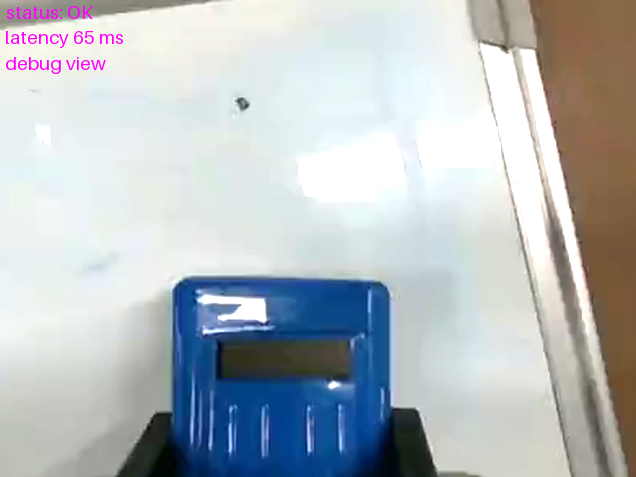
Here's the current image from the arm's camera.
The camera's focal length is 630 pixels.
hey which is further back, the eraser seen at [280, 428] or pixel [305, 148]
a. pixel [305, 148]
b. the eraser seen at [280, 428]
a. pixel [305, 148]
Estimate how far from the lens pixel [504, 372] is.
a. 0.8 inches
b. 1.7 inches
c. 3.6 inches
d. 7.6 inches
d. 7.6 inches
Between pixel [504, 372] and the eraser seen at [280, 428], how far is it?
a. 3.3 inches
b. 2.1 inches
a. 3.3 inches
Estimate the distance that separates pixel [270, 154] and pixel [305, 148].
0.4 inches
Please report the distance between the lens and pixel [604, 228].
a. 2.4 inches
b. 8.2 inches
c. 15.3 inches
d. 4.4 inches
b. 8.2 inches
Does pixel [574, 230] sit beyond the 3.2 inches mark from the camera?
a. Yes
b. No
a. Yes
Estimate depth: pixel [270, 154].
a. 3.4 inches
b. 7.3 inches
b. 7.3 inches
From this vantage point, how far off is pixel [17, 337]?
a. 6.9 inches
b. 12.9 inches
a. 6.9 inches
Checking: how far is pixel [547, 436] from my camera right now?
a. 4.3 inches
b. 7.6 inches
b. 7.6 inches
